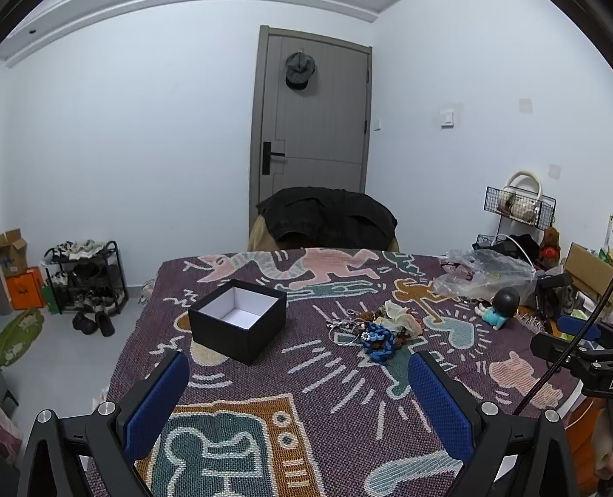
<question>Please report the distance between the lens and the spot at pixel 119,165. Tell me briefly.</question>
<answer>About 142.7cm from the camera.</answer>
<question>200cm: is the spot at pixel 454,137 farther than that from the camera? Yes or no?</question>
<answer>no</answer>
<question>How far is the spot at pixel 477,148 from where the picture was taken? Tell me briefly.</question>
<answer>Approximately 97.3cm.</answer>
<question>Of the spot at pixel 410,134 and the spot at pixel 333,462, which one is farther from the camera? Tell me briefly.</question>
<answer>The spot at pixel 410,134, I'd say.</answer>
<question>Give me the depth of the spot at pixel 157,150. Tell me briefly.</question>
<answer>About 149.6cm from the camera.</answer>
<question>What's the straight distance from the spot at pixel 157,150 over to the spot at pixel 410,134? Tell me briefly.</question>
<answer>Around 165.2cm, point to point.</answer>
<question>Can you tell how far the spot at pixel 184,328 is from the camera? Tell me briefly.</question>
<answer>The camera is 37.8cm from the spot at pixel 184,328.</answer>
<question>How far does the spot at pixel 119,165 sit from the spot at pixel 477,148? Tell me briefly.</question>
<answer>214.1cm or so.</answer>
